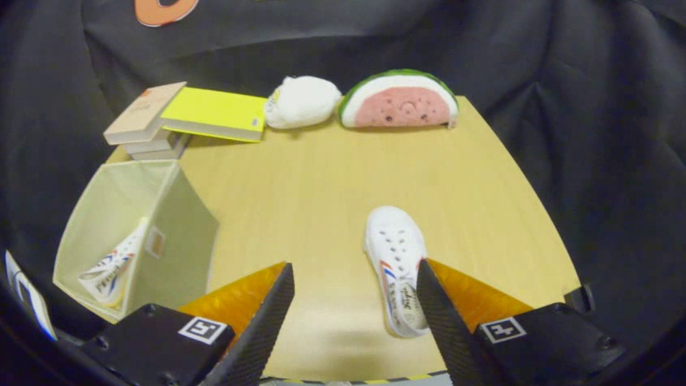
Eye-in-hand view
Operator: To reach the yellow book starting at the white shoe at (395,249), which would be the wrong way to move in the image, right or left?
Robot: right
Operator: Which direction, right or left as seen in the image, should the yellow book be nudged to get it farther from the white shoe?
Robot: left
Operator: Suppose a depth-based mist overlay is applied to the picture. Which of the white shoe or the yellow book would be hidden less by the mist?
Robot: the white shoe
